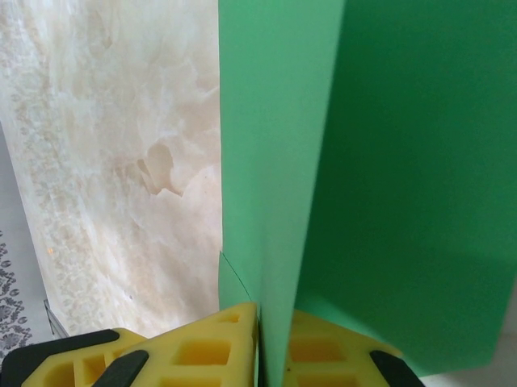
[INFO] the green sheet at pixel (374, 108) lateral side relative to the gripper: Right
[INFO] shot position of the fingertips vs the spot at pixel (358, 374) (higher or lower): Higher
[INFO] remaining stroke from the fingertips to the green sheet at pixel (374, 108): 7 mm
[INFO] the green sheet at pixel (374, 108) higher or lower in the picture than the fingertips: Higher
